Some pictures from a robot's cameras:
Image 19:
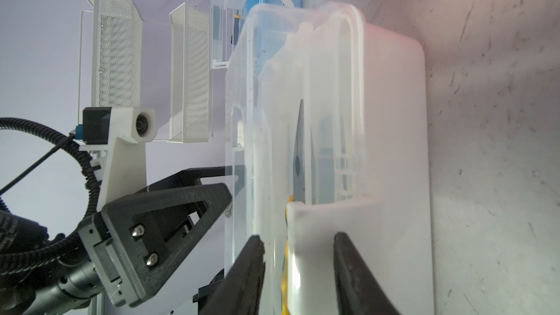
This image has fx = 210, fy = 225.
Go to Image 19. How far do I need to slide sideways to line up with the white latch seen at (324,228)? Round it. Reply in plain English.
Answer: I'd say 1 cm right.
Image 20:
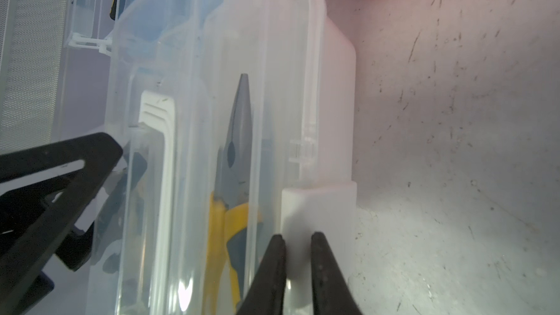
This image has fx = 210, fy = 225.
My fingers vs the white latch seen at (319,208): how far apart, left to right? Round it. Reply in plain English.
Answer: It's 1 cm right.
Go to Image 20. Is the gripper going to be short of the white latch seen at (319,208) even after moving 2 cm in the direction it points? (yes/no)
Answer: no
